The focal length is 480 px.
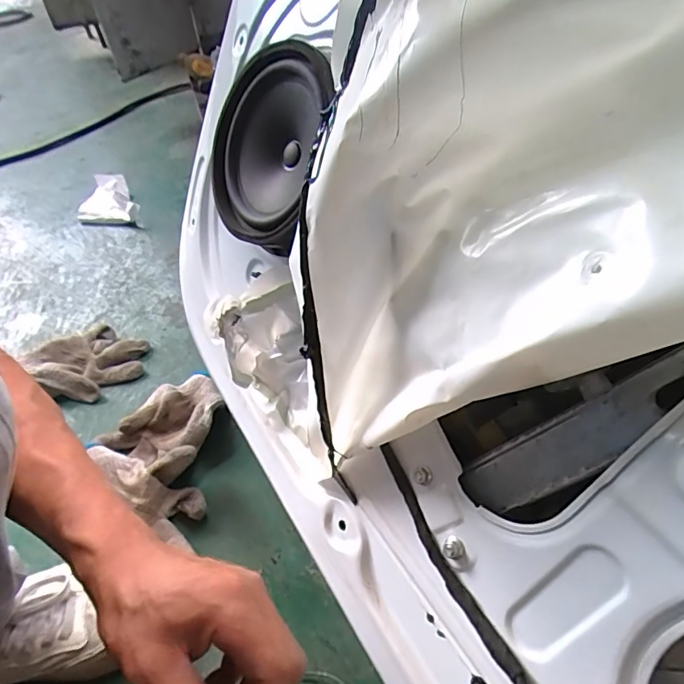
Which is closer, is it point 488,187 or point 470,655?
point 488,187

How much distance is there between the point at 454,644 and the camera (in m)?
0.310

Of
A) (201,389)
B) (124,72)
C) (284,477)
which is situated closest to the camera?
(284,477)

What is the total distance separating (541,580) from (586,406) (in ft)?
0.340

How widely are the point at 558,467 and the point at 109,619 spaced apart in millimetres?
270

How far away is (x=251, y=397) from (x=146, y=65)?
56.42 inches

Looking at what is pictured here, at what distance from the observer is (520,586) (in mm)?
286

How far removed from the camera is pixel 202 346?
1.796 ft

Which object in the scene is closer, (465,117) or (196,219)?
(465,117)

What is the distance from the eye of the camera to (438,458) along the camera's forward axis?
1.089ft

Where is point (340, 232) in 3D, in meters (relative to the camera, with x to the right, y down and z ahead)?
(-0.001, -0.069, 0.303)

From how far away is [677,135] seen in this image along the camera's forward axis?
0.210m

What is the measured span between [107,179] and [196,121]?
435mm

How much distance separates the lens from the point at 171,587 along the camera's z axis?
26.3cm

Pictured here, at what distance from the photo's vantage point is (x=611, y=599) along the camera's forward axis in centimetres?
25.0

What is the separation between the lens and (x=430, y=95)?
24.9 centimetres

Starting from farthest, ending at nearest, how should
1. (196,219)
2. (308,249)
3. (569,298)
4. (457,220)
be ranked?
1. (196,219)
2. (308,249)
3. (457,220)
4. (569,298)

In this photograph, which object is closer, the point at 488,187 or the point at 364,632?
the point at 488,187

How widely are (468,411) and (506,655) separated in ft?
0.470

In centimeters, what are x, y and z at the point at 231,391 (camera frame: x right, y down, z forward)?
(-11.4, 5.1, 49.4)

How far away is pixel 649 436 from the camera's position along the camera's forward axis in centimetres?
23.9

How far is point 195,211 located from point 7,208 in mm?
823

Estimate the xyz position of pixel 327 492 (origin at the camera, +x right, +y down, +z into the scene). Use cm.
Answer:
(-1.2, 12.3, 39.5)
